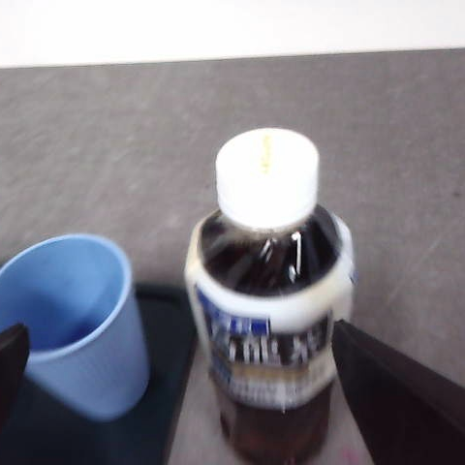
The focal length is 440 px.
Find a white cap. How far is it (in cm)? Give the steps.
Pixel: (265, 167)
Opposite edges: (217, 178), (317, 178)
Span in the image = 317 − 217 = 100 px
Real span ≈ 3.0 cm
Depth = focal length × real span ÷ span in the image = 440 × 3.0 ÷ 100 = 13.2 cm
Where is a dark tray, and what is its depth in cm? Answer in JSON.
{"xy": [42, 431], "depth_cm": 28.7}
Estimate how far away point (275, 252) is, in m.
0.140
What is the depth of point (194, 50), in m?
0.634
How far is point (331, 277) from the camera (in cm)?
14.3
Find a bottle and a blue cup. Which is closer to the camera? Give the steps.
Bottle: pixel (270, 262), depth ≈ 14.0 cm
Blue cup: pixel (66, 288), depth ≈ 28.2 cm
Compare the depths: 14.0 < 28.2
Closer: bottle
